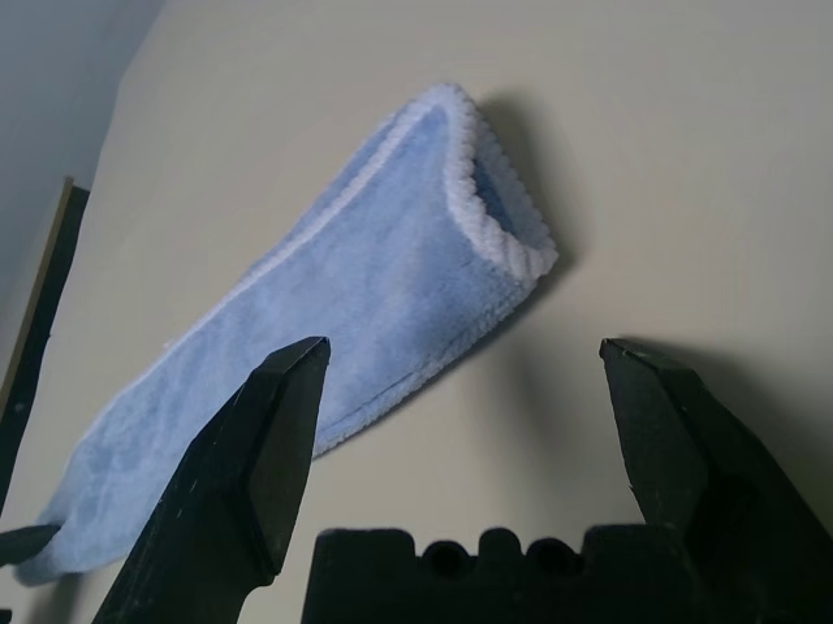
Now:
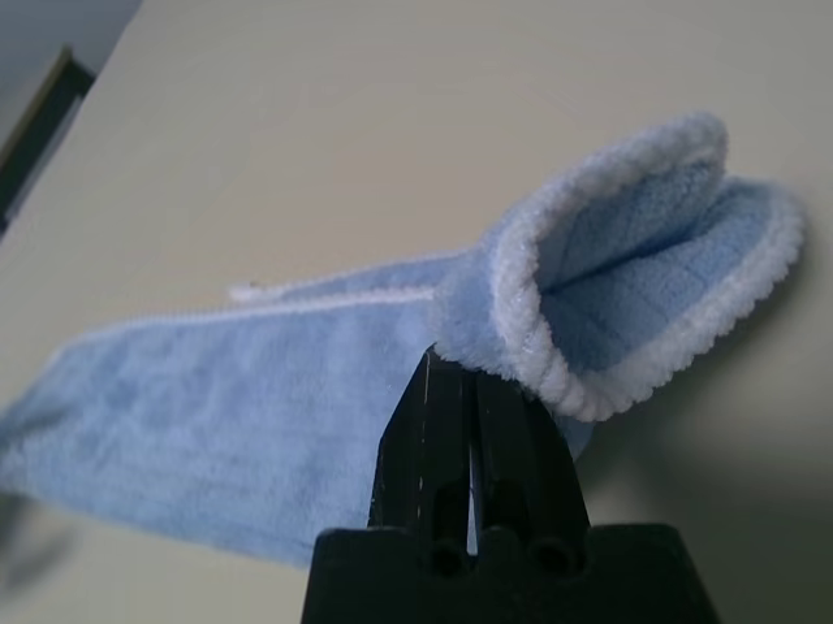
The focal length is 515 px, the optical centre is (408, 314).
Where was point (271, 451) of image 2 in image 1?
hidden
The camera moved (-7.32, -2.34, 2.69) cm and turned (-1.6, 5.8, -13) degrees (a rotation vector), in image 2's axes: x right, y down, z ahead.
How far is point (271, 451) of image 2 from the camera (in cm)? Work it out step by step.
In image 1: hidden, so can't triangulate
Depth: about 18.8 cm
